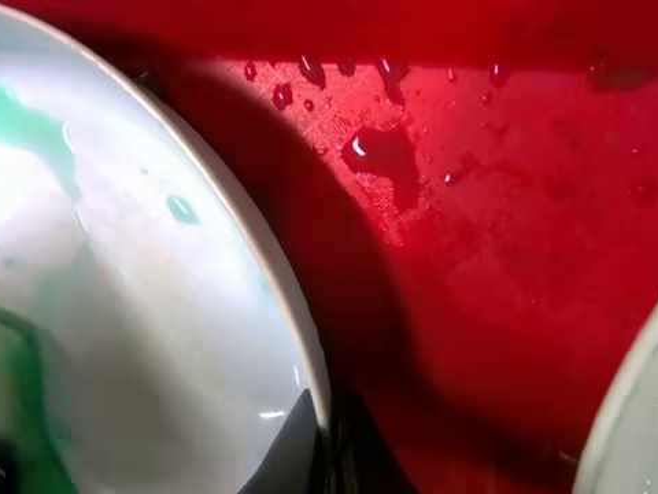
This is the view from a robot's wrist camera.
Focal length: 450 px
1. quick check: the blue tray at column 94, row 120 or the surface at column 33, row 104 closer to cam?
not in frame
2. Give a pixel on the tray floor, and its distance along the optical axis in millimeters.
column 514, row 206, 76 mm
